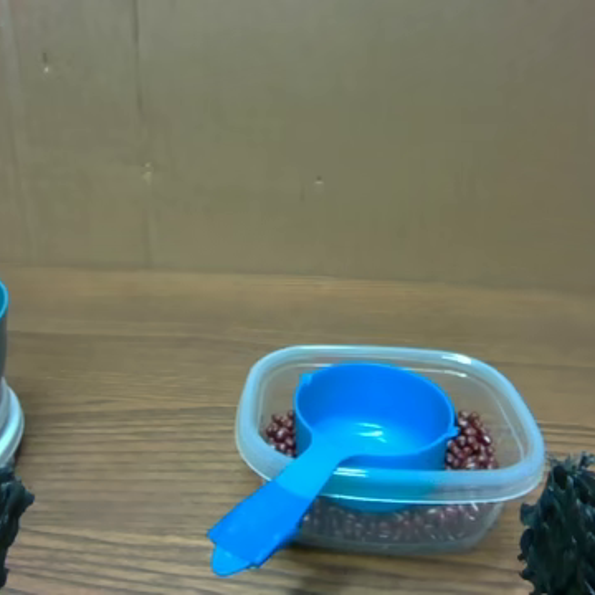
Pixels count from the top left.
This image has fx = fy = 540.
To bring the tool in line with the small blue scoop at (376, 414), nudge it right.
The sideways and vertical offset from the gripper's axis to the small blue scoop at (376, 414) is 0.058 m to the right and 0.135 m down.
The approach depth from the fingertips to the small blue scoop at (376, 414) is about 0.203 m.
